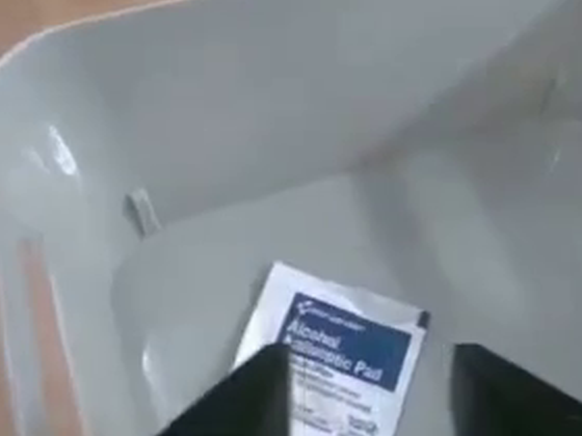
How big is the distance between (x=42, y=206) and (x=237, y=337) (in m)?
0.07

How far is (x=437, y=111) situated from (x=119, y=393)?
0.13 metres

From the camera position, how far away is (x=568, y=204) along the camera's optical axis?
219mm

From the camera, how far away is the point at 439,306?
20.2 centimetres

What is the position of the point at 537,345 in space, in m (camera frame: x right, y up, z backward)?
(0.073, -0.038, -0.196)

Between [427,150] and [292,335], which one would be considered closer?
[292,335]

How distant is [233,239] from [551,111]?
11.9 centimetres

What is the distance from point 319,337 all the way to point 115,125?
0.269ft

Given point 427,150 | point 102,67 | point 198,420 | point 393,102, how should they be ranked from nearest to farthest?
point 198,420
point 102,67
point 393,102
point 427,150

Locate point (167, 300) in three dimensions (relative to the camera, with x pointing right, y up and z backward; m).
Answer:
(-0.037, -0.025, -0.203)

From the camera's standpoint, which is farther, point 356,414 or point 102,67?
point 356,414

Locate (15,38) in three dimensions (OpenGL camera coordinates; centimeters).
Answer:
(-10.6, 6.9, -26.6)

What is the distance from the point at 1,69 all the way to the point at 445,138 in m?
0.14

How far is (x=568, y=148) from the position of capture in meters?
0.23

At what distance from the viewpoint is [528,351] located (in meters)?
0.20

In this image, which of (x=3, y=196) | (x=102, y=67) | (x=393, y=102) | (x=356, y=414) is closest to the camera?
(x=3, y=196)

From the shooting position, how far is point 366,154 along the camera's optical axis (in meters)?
0.22

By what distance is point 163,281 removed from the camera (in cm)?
20.6

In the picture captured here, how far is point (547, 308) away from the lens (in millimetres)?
202

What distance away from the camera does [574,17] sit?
20.2 cm

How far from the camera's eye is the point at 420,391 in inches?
7.44

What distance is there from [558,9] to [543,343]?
9.9 centimetres

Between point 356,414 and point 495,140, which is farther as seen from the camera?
point 495,140
